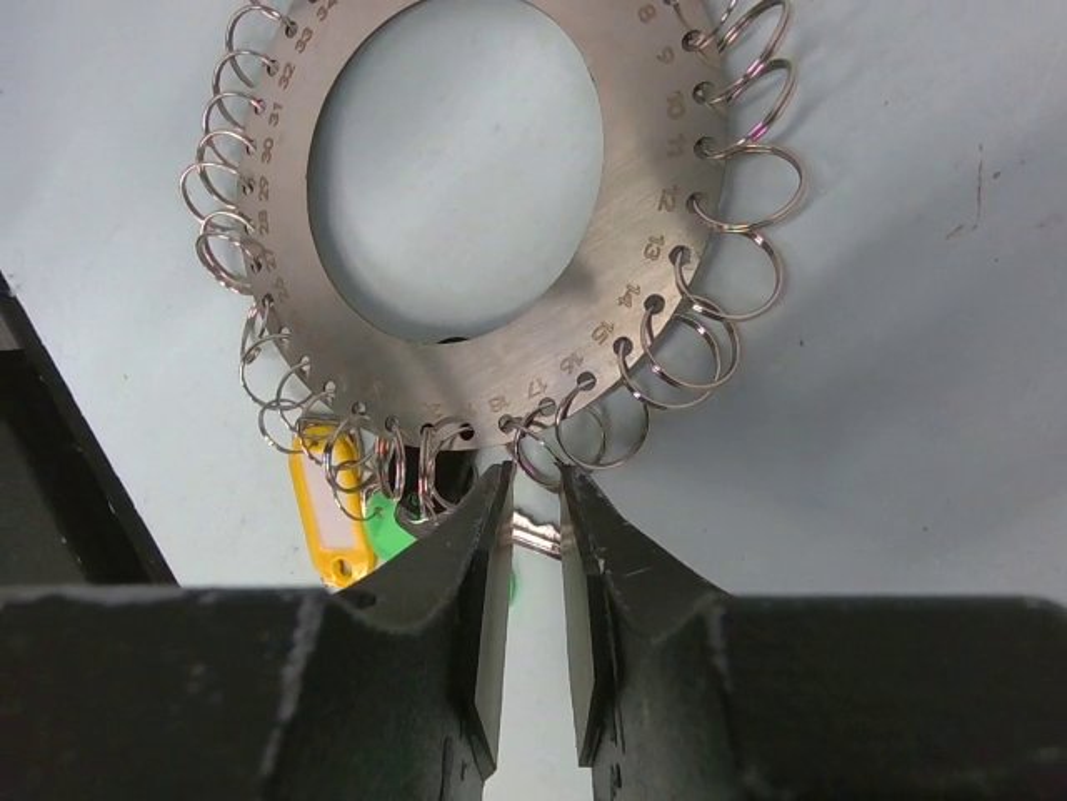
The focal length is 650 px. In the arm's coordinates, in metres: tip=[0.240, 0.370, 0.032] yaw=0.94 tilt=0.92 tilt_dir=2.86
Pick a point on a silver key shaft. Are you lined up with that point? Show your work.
Silver key shaft: pixel (537, 536)
Going straight down, the gripper lands at: (571, 466)
Offset right in the picture ≈ -0.009 m
Offset up in the picture ≈ -0.019 m
Picture right, in the arm's axes = (cos(yaw), sin(yaw)) = (cos(0.94), sin(0.94)) = (0.590, 0.808)
Picture up, in the arm's axes = (-sin(yaw), cos(yaw)) = (-0.808, 0.590)
Move = offset right · picture right + offset up · picture up = -0.009 · (0.590, 0.808) + (-0.019) · (-0.808, 0.590) = (0.010, -0.018) m
Goal = tip + move = (0.240, 0.370) + (0.010, -0.018) = (0.250, 0.352) m
Length of the move = √(0.010² + (-0.018)²) = 0.021 m
Lined up (within 0.02 m)? 0.021 ≥ 0.02, so no
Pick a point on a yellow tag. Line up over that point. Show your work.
Yellow tag: pixel (325, 509)
Going straight down, the gripper lands at: (571, 466)
Offset right in the picture ≈ -0.079 m
Offset up in the picture ≈ -0.017 m
Picture right, in the arm's axes = (cos(yaw), sin(yaw)) = (cos(0.94), sin(0.94)) = (0.590, 0.808)
Picture up, in the arm's axes = (-sin(yaw), cos(yaw)) = (-0.808, 0.590)
Move = offset right · picture right + offset up · picture up = -0.079 · (0.590, 0.808) + (-0.017) · (-0.808, 0.590) = (-0.033, -0.074) m
Goal = tip + move = (0.240, 0.370) + (-0.033, -0.074) = (0.207, 0.296) m
Length of the move = √((-0.033)² + (-0.074)²) = 0.081 m
Already lined up (within 0.02 m)? 0.081 ≥ 0.02, so no
